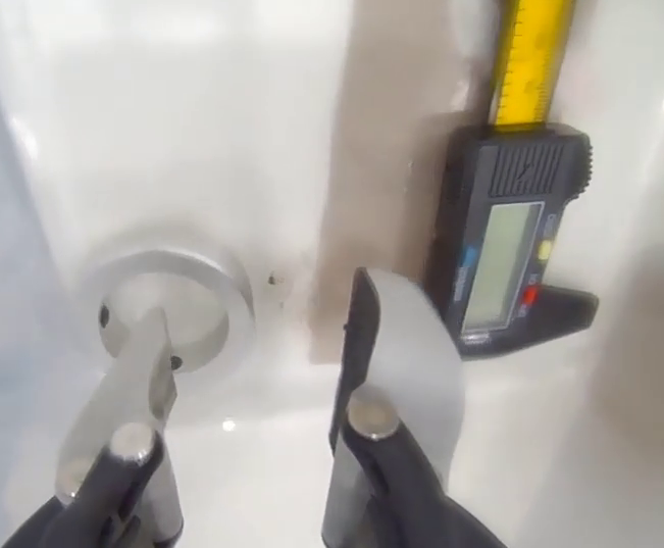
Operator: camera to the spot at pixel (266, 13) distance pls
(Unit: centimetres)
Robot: 11.4
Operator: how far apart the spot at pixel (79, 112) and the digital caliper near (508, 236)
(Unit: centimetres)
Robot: 11.4
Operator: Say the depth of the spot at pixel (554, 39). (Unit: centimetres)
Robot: 12.2
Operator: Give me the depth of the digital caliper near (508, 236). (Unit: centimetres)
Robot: 13.9
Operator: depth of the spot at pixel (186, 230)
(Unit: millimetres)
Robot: 135
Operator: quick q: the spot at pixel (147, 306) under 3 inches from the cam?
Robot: no
